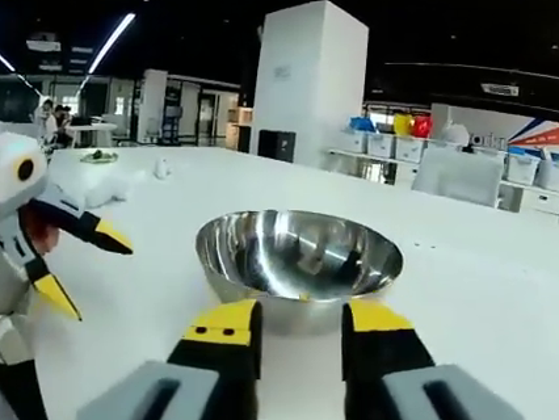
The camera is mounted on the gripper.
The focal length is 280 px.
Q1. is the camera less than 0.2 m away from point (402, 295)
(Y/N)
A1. N.

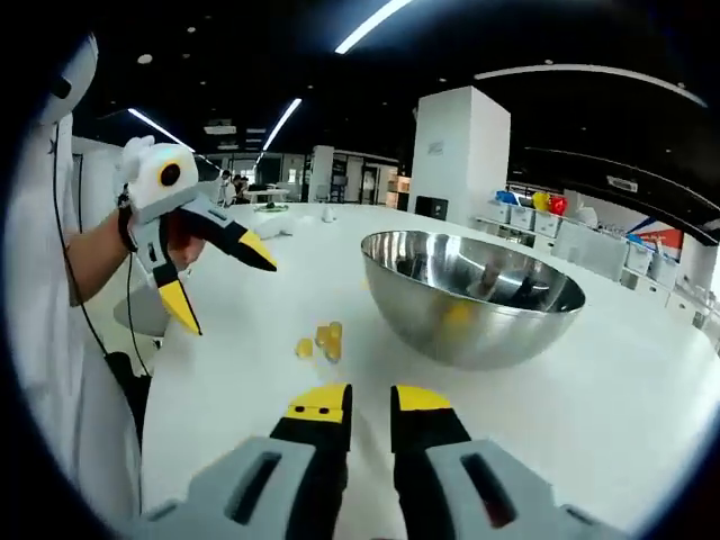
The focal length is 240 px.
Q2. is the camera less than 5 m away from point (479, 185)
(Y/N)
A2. Y.

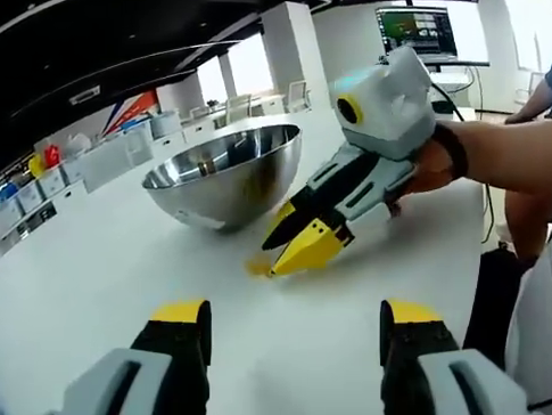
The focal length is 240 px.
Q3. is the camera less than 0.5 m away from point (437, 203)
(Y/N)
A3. Y.

